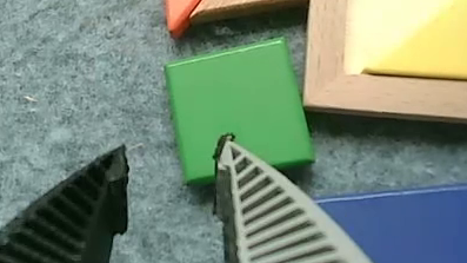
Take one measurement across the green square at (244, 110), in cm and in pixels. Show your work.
True size: about 3.5 cm
Opposite edges: (173, 126), (301, 99)
Size in pixels = sqrt((301 - 173)^2 + (126 - 99)^2) = 131 px
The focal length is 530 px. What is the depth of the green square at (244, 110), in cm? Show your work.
Depth = focal length * true size / size in pixels = 530 * 3.5 / 131 = 14.2 cm
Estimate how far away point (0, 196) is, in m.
0.165
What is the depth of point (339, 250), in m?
0.087
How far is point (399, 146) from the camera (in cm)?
14.3
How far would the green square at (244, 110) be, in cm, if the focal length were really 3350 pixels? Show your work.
Depth = focal length * true size / size in pixels = 3350 * 3.5 / 131 = 89.5 cm
